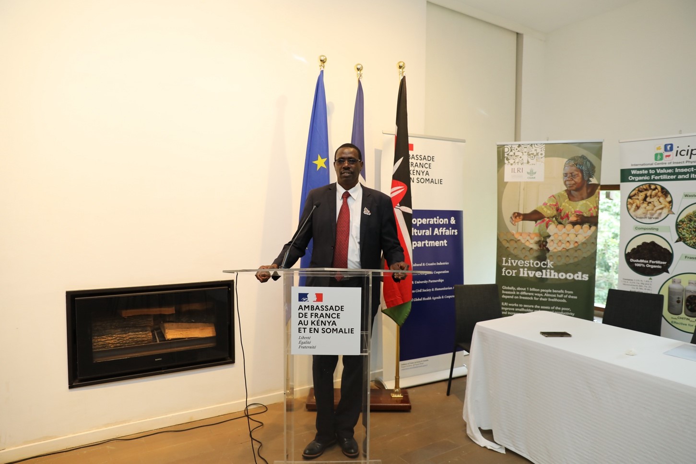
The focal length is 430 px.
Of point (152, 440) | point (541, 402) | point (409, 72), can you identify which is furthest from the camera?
point (409, 72)

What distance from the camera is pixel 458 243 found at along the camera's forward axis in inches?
153

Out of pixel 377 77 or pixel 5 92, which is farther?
pixel 377 77

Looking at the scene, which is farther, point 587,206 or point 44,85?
point 587,206

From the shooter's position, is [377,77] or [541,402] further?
[377,77]

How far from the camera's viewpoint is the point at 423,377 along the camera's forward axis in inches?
148

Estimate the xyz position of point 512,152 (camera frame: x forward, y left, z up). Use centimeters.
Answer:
(404, -154, 75)

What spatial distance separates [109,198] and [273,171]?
114cm

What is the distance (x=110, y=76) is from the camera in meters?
2.75

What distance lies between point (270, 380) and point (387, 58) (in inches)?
114

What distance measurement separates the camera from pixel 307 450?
204 cm

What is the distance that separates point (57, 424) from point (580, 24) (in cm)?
588

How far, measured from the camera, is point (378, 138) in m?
3.78

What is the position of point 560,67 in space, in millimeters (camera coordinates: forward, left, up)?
(4910, -2421, 1869)

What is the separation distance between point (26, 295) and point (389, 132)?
274 centimetres

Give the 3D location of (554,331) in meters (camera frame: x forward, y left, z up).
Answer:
(2.62, -1.26, -0.60)

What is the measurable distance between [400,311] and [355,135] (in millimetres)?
1461

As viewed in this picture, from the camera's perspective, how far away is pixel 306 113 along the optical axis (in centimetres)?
344

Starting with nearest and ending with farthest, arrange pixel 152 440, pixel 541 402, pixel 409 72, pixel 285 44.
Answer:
pixel 541 402, pixel 152 440, pixel 285 44, pixel 409 72

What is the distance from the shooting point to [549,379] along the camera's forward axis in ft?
7.54

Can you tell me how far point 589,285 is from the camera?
386cm

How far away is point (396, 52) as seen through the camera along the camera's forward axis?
152 inches

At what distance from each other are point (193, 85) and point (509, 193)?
289 cm
